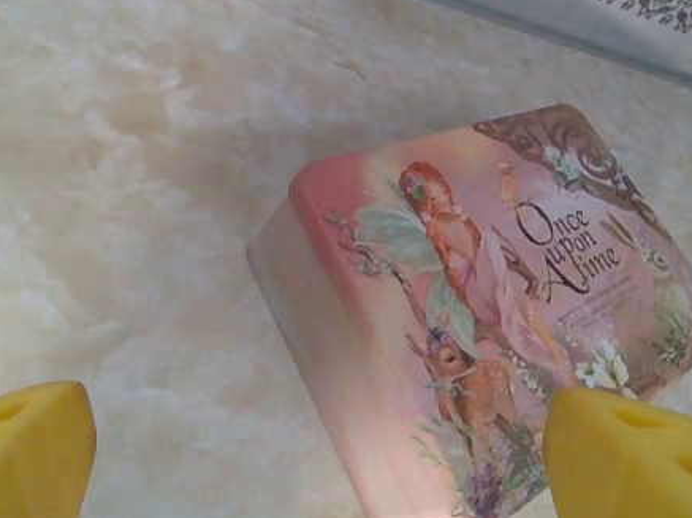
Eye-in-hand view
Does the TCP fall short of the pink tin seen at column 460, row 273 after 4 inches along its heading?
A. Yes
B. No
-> A
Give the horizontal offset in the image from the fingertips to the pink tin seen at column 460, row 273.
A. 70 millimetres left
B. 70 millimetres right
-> B
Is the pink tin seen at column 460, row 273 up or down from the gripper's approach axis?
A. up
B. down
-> B
